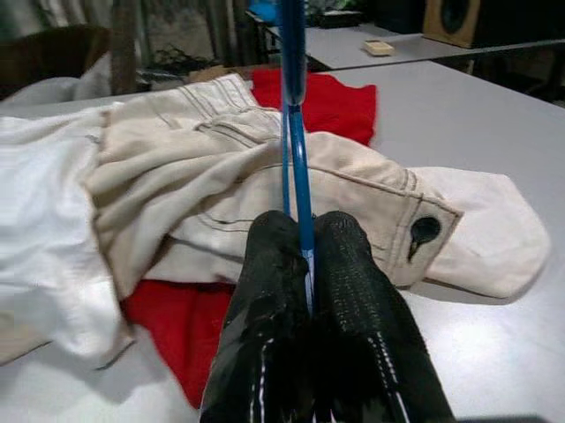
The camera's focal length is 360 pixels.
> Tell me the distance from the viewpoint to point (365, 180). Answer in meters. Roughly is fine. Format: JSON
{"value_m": 0.20}
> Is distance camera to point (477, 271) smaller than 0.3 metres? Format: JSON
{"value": true}
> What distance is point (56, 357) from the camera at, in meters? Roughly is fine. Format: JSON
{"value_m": 0.20}
